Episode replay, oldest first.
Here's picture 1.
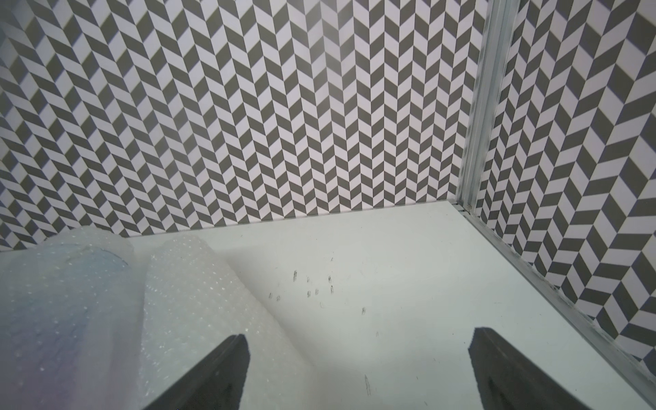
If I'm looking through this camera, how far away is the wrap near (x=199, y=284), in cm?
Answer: 22.1
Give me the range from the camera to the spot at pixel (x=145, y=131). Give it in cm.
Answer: 43.5
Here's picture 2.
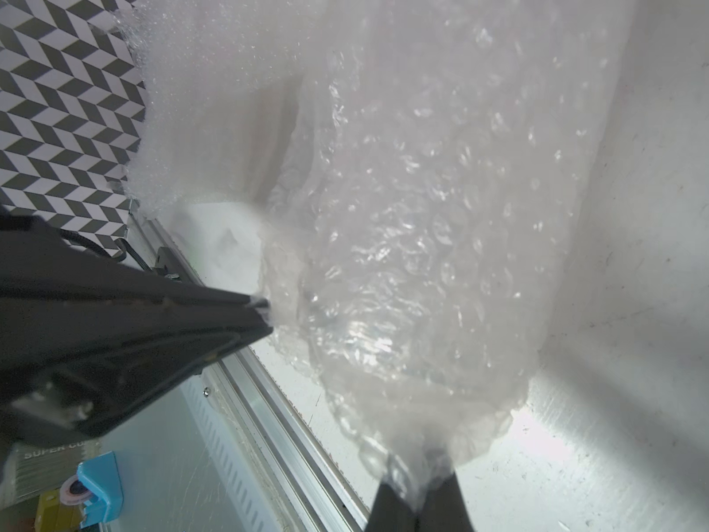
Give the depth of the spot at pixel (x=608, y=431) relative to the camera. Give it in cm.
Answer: 10.5
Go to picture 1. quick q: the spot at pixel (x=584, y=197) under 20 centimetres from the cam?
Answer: no
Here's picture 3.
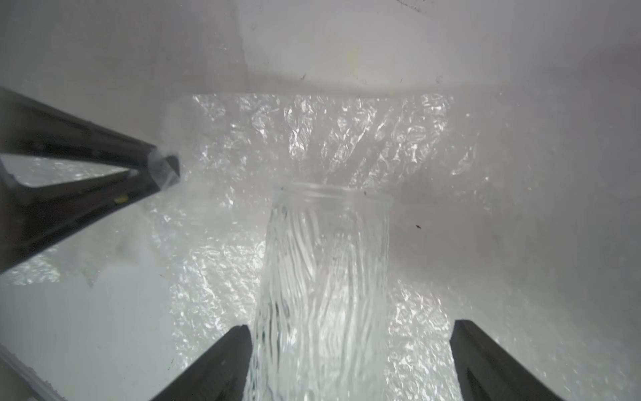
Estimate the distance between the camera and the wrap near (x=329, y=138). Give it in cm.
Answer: 15.5
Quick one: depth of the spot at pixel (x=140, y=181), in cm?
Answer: 12.5
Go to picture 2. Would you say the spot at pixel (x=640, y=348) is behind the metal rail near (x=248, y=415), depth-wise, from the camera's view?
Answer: no
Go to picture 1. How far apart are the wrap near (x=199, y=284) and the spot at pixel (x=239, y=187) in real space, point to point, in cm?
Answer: 30.5
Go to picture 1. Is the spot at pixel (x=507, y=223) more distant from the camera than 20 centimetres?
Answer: yes
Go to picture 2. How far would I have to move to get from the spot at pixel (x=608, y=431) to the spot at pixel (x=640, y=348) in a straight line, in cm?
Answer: 3.4
